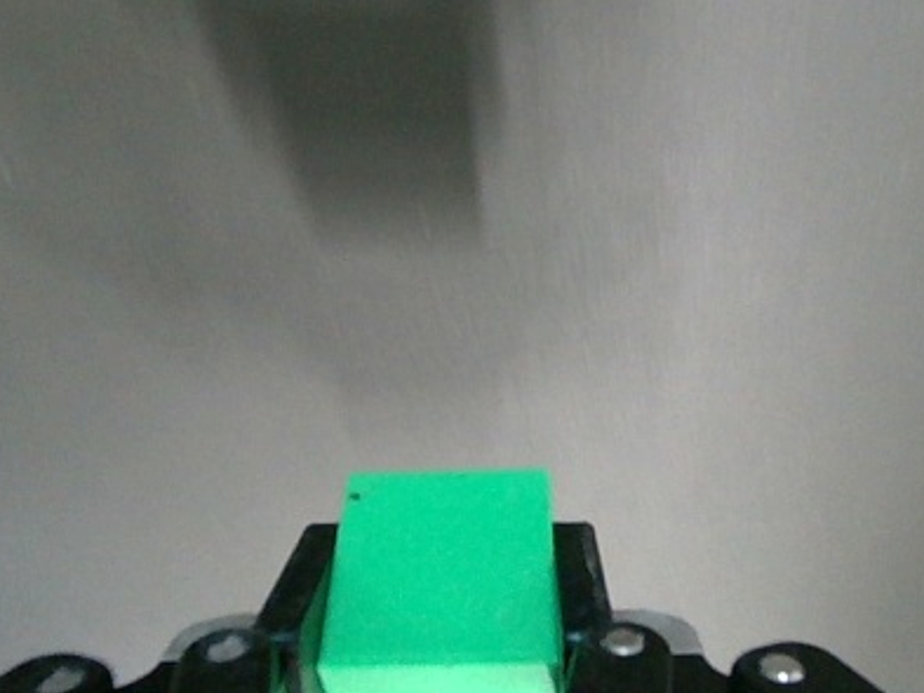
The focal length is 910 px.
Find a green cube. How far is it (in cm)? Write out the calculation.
Position in the image: (440, 658)
Edges: (327, 619), (558, 619)
Apparent span = 558 - 327 = 231 px
Actual span ≈ 3.3 cm
Depth = focal length · actual span / apparent span = 910 · 3.3 / 231 = 13.0 cm
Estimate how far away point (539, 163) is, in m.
0.19
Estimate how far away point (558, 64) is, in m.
0.17
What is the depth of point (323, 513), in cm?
26.0
